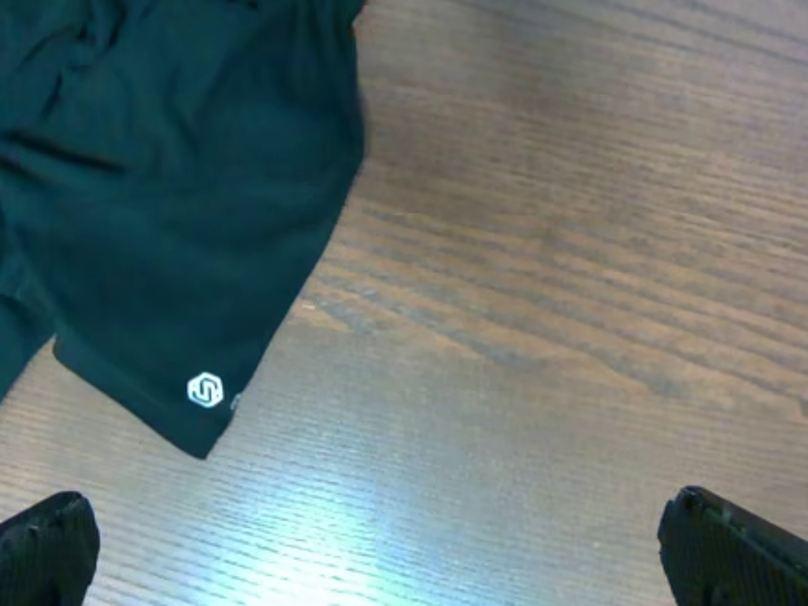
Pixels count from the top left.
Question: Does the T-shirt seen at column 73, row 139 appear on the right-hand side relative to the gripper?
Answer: no

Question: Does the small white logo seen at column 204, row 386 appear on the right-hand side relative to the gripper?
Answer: no

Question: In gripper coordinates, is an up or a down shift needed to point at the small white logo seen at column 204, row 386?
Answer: down

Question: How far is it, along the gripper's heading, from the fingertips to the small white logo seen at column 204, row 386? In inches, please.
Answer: ~7.6 inches

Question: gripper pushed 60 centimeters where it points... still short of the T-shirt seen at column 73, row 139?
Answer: no

